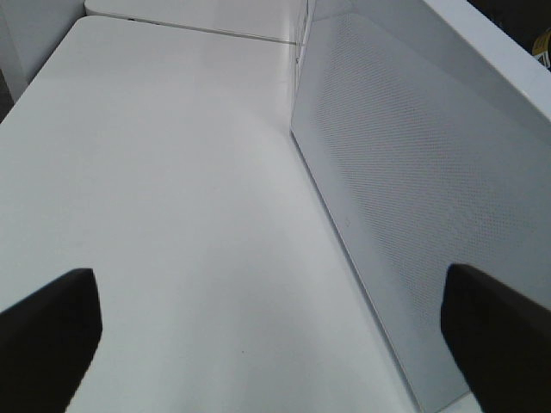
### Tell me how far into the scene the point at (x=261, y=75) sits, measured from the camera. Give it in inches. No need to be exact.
Its depth is about 24 inches.

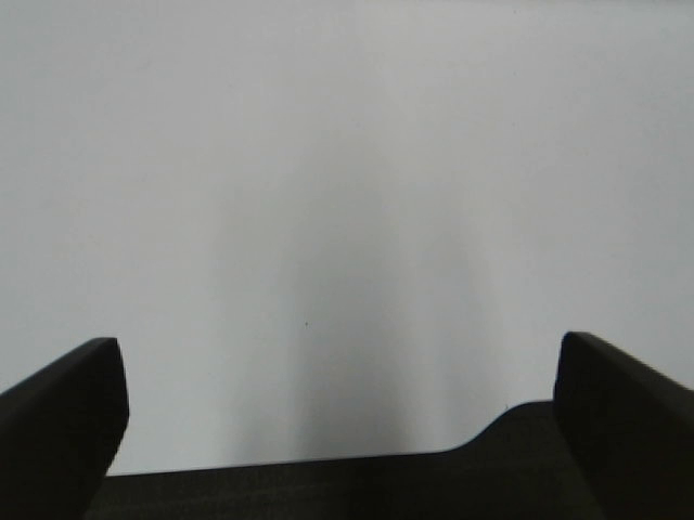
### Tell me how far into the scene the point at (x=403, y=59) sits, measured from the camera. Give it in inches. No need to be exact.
Its depth is about 17 inches.

